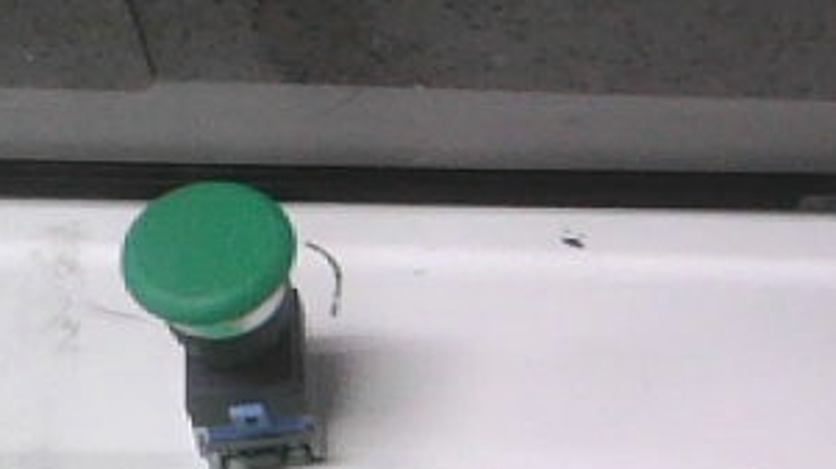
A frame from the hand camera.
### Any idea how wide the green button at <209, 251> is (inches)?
~1.4 inches

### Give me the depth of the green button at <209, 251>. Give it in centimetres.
~30.0 centimetres

